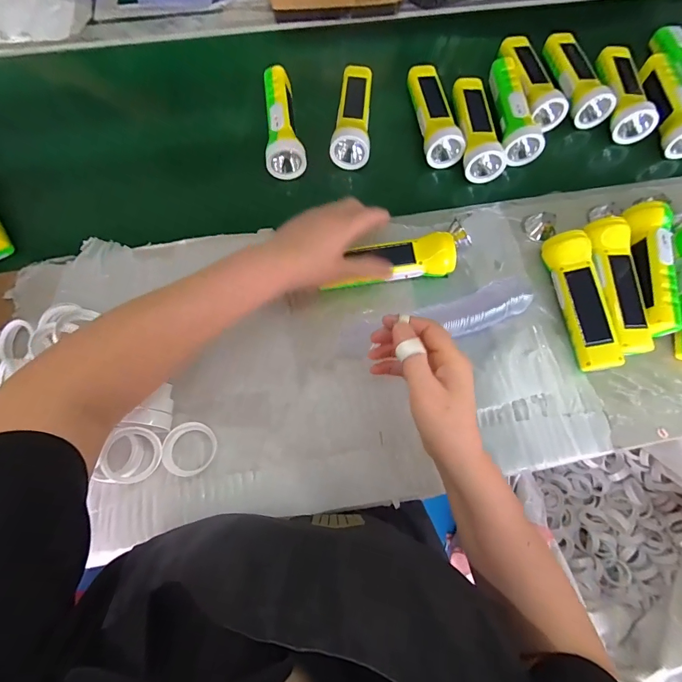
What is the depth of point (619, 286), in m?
0.421
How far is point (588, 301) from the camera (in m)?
0.413
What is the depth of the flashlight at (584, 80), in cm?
53.3
